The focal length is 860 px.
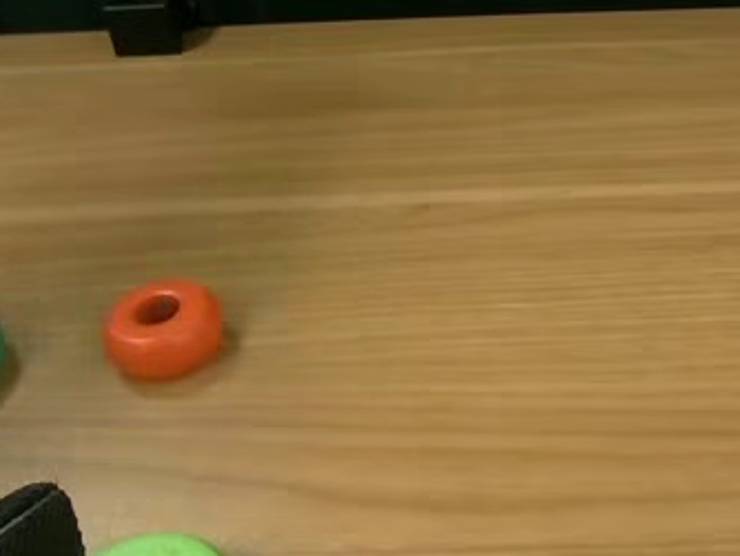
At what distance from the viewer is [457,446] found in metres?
0.29

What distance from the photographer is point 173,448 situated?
0.31m

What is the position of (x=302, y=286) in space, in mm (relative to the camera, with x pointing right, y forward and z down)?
(-27, 372, 3)

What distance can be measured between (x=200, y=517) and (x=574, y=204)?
21.6cm

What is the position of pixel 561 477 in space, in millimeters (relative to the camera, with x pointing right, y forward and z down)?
(62, 276, 64)

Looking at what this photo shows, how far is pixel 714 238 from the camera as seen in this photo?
14.30 inches

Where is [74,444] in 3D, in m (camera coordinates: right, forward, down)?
(-0.101, 0.318, 0.057)

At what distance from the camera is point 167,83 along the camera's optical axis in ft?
1.82

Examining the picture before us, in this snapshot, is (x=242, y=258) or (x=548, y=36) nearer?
(x=242, y=258)

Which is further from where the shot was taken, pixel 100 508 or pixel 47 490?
pixel 100 508

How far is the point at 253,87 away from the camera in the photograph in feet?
1.76

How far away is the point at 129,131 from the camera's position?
505 mm

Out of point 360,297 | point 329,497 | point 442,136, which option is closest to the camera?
point 329,497

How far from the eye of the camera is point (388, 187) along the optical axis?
0.43 meters

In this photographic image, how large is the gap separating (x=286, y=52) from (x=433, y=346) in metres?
0.31

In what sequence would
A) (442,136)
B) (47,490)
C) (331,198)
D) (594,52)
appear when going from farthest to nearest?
(594,52)
(442,136)
(331,198)
(47,490)

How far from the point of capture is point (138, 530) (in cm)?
28.5

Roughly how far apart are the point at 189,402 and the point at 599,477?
5.88 inches

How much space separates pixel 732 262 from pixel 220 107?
308 millimetres

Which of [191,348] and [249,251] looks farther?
[249,251]

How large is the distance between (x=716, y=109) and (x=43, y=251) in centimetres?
35.1

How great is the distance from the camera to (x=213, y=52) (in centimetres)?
58.7

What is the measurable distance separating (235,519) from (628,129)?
0.29 metres
